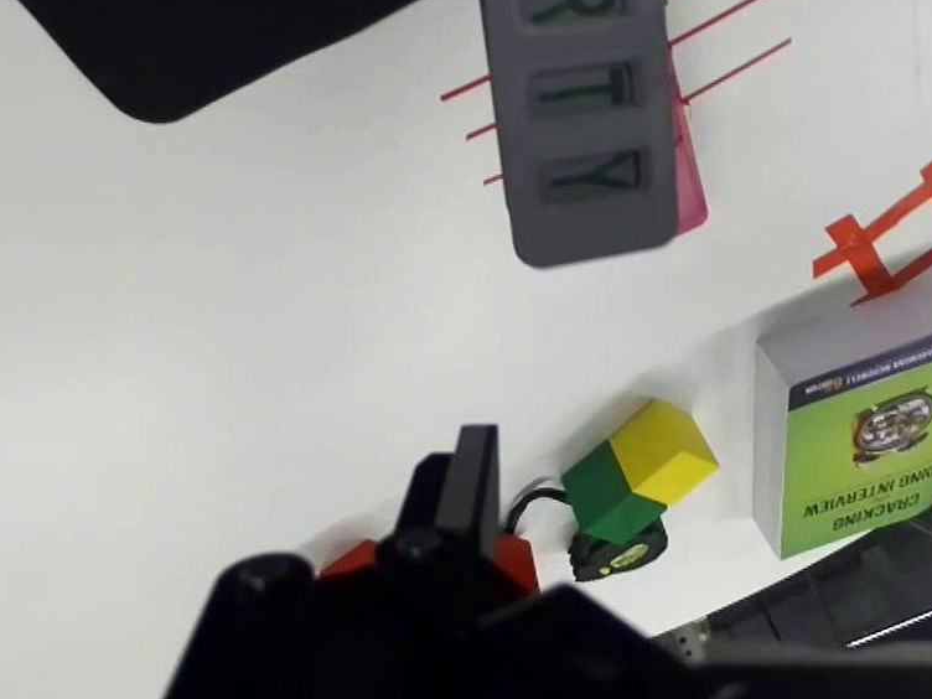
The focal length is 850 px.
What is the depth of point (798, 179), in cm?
49.9
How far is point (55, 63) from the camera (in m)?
0.328
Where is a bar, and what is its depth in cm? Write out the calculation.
Location: (585, 130)
Edges: (491, 90), (670, 72)
Apparent span = sqrt((670 - 491)^2 + (90 - 72)^2) = 180 px
Actual span ≈ 5.0 cm
Distance from the camera = focal length * actual span / apparent span = 850 * 5.0 / 180 = 23.6 cm
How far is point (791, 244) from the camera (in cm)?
53.7
